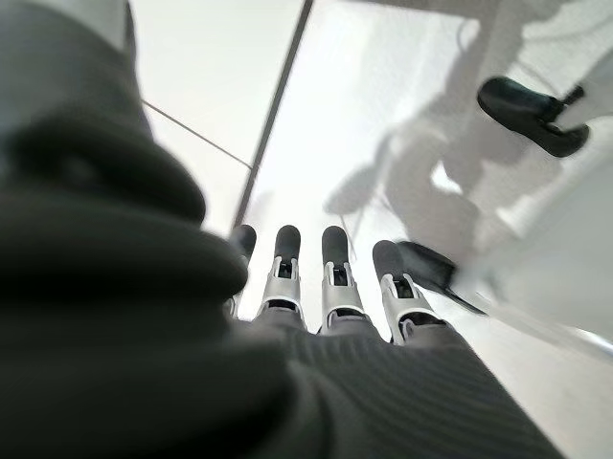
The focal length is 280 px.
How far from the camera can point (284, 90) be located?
541 mm

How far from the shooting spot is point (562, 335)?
1.501ft

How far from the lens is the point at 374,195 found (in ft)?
1.768

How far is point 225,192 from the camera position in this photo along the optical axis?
467 mm

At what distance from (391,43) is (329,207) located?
330mm

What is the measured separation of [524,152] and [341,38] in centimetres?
39.2

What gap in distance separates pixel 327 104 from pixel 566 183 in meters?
0.430

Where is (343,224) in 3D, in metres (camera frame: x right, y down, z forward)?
(0.119, -0.016, 0.550)

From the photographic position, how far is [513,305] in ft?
1.533

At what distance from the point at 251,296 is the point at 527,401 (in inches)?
20.14

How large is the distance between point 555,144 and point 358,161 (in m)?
0.309

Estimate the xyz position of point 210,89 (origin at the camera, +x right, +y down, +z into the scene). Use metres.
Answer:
(-0.089, -0.180, 0.360)

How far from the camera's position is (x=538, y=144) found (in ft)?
1.570

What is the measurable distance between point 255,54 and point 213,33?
0.101 m

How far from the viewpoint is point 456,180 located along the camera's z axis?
1.664 feet

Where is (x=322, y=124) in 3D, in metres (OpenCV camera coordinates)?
(0.081, -0.214, 0.566)

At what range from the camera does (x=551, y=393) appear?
1.529 ft

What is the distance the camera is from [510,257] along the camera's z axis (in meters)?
0.478
